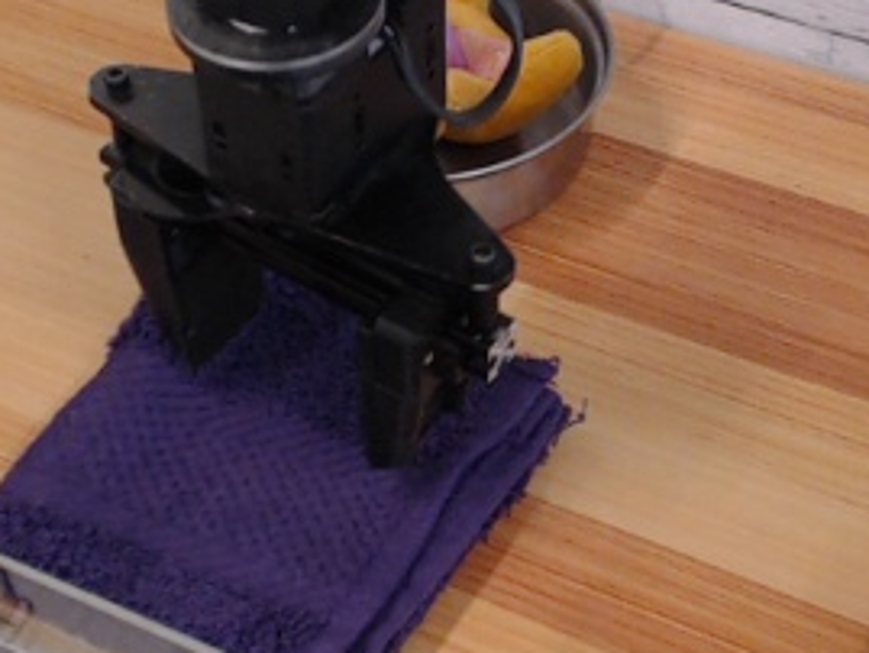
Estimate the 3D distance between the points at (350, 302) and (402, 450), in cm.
3.4
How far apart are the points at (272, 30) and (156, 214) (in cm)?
7.2
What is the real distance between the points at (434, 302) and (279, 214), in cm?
3.5
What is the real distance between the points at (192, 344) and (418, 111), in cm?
8.2
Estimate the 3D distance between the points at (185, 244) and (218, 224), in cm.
1.0
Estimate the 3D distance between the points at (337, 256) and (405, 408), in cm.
3.4
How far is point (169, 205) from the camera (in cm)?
41.1
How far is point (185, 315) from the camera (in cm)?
43.0
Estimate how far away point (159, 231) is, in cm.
40.9
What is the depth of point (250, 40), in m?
0.35
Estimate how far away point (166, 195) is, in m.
0.41
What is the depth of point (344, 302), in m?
0.40
